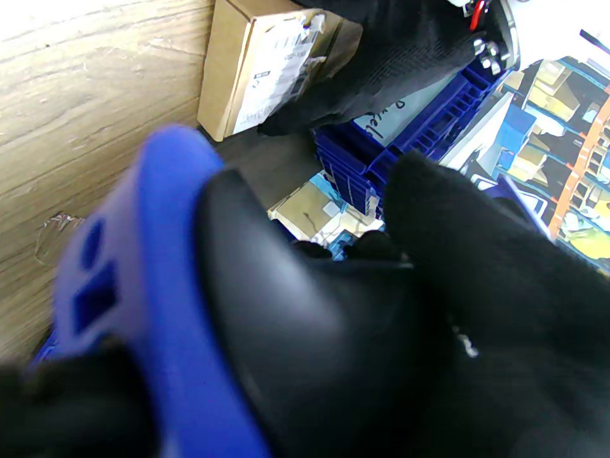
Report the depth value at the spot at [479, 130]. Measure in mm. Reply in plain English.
The spot at [479, 130] sits 869 mm from the camera.
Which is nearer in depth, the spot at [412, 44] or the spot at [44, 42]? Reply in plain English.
From the camera's viewpoint, the closer of the spot at [412, 44] and the spot at [44, 42] is the spot at [44, 42].
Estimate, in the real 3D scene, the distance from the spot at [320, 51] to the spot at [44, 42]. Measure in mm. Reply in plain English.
distance from the spot at [320, 51] to the spot at [44, 42] is roughly 211 mm
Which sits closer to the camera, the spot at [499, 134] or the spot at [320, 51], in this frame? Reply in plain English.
Comparing the spot at [499, 134] and the spot at [320, 51], the smaller distance from the camera belongs to the spot at [320, 51].
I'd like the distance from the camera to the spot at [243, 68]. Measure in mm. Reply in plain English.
The spot at [243, 68] appears at a camera distance of 237 mm.
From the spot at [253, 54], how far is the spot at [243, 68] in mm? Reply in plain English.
The spot at [253, 54] and the spot at [243, 68] sit about 11 mm from each other.
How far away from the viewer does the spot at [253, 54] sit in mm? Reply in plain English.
The camera's distance to the spot at [253, 54] comes out to 233 mm.
